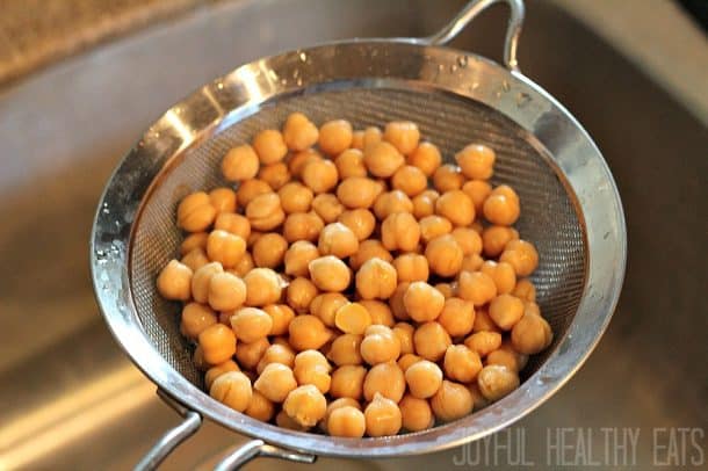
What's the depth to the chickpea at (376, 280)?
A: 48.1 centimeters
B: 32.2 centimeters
B
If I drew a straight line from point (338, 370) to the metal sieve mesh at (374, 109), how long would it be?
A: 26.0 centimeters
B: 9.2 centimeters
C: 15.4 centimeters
B
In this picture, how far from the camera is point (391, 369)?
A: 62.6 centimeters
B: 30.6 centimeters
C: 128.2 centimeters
B
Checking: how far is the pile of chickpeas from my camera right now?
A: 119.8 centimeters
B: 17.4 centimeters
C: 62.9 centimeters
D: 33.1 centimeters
D
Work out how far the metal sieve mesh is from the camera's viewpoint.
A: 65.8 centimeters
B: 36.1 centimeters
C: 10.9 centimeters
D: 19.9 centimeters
B
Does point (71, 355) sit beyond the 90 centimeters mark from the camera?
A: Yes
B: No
B
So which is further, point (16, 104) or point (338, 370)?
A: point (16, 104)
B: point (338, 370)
A
